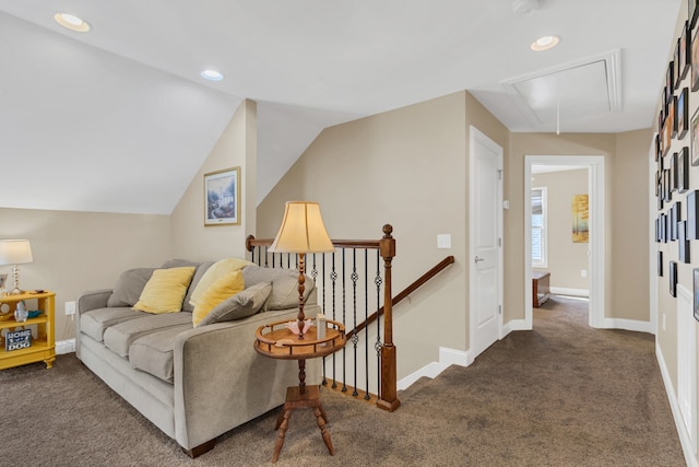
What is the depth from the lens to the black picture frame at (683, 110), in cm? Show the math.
Edges: (683, 88), (682, 137)
Actual size across the view ≈ 24.2 cm
Apparent size = √((683 − 682)² + (137 − 88)²) = 49 px
Focal length ≈ 360 px
Depth = focal length × actual size ÷ apparent size = 360 × 24.2 ÷ 49 = 177.8 cm
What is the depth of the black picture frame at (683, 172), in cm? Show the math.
Edges: (683, 147), (683, 192)
Actual size across the view ≈ 21.7 cm
Apparent size = 192 − 147 = 45 px
Depth = focal length × actual size ÷ apparent size = 360 × 21.7 ÷ 45 = 173.6 cm
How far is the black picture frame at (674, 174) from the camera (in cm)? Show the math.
Edges: (674, 152), (674, 191)
Actual size across the view ≈ 22.1 cm
Apparent size = 191 − 152 = 39 px
Depth = focal length × actual size ÷ apparent size = 360 × 22.1 ÷ 39 = 204.0 cm
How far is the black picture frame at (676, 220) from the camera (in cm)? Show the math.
Edges: (675, 201), (675, 240)
Actual size across the view ≈ 22.3 cm
Apparent size = 240 − 201 = 39 px
Depth = focal length × actual size ÷ apparent size = 360 × 22.3 ÷ 39 = 205.8 cm
